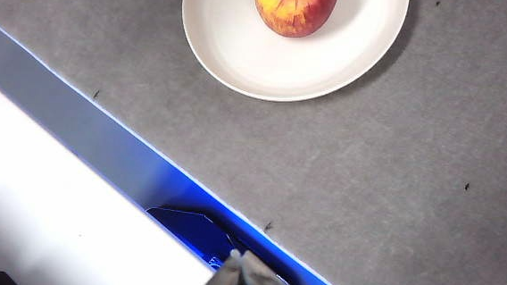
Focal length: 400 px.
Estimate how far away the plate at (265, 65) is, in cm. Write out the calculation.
Real span ≈ 18.3 cm
Edges: (187, 37), (395, 37)
Span in pixels = 395 − 187 = 208 px
Depth = focal length × real span / span in pixels = 400 × 18.3 / 208 = 35.2 cm
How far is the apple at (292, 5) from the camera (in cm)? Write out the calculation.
Real span ≈ 6.3 cm
Edges: (256, 5), (334, 5)
Span in pixels = 334 − 256 = 78 px
Depth = focal length × real span / span in pixels = 400 × 6.3 / 78 = 32.3 cm
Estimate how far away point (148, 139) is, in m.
0.384
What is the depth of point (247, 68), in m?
0.375
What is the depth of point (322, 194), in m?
0.346
